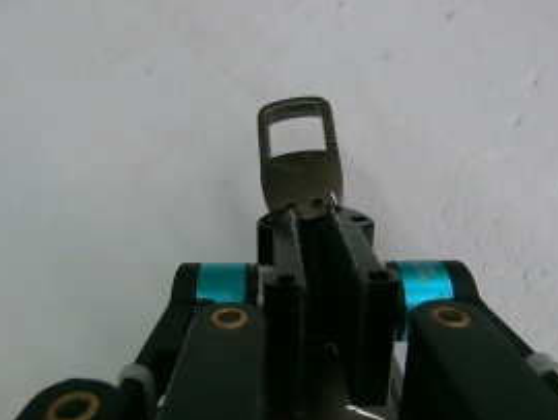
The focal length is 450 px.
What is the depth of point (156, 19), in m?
0.186
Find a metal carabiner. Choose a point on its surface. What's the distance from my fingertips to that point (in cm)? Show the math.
Where the fingertips would meet: at (299, 255), depth: about 11.2 cm
Metal carabiner: at (298, 156), depth: about 12.4 cm
Ahead = object depth - fingertip depth = 12.4 - 11.2 = 1.2 cm
Right of the fingertips: about 0.1 cm
Down from the fingertips: about -2.6 cm
Straight-line distance = sqrt(ahead^2 + right^2 + down^2) = sqrt(1.2^2 + 0.1^2 + (-2.6)^2) = 2.9 cm
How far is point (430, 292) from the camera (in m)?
0.083
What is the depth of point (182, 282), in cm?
8.8
